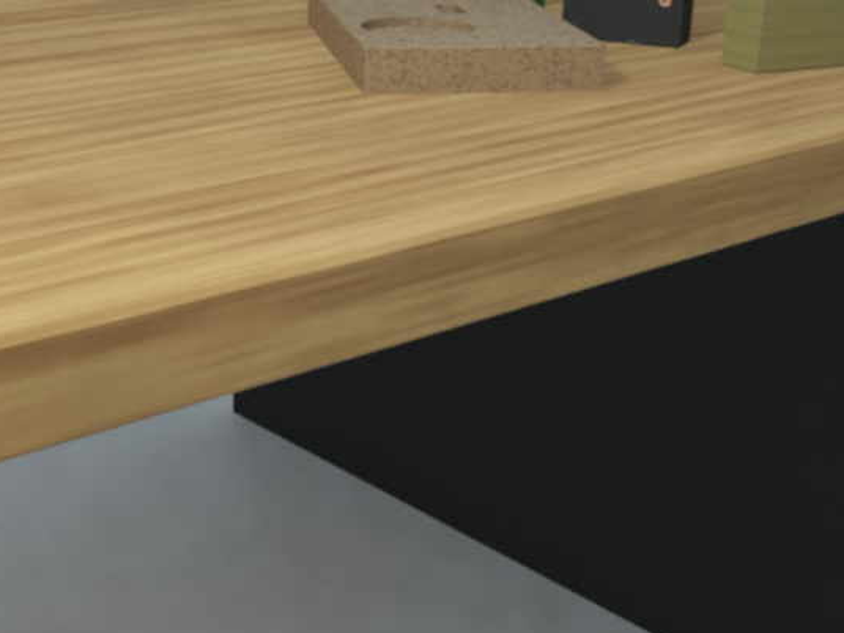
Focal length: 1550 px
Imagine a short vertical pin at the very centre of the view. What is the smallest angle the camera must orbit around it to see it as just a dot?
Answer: 70°.
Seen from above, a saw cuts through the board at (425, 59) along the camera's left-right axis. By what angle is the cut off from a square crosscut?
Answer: 12°.
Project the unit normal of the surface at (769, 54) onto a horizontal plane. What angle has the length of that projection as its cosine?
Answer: 0°.
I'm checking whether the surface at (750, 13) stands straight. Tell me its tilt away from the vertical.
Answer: 0°.
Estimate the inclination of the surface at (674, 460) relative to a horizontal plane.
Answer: 90°.
